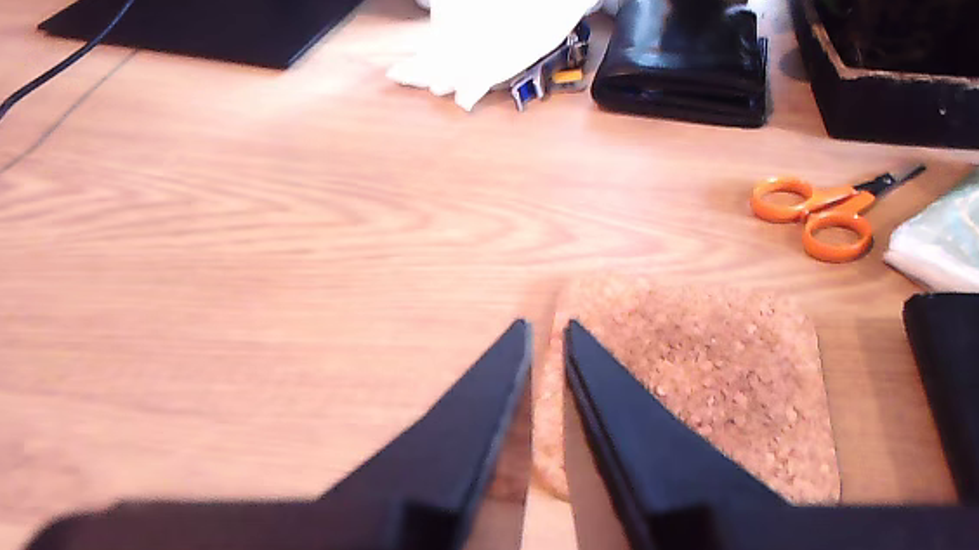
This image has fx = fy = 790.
Determine the physical width of the black wallet located at 688,65. Round it. Answer: 0.09 m
Which is more close to camera, the cork coaster or the plant pot located at 868,104? Answer: the cork coaster
How far away does the black wallet located at 688,65 sit from the point where this was shot? Round it. Answer: 0.43 m
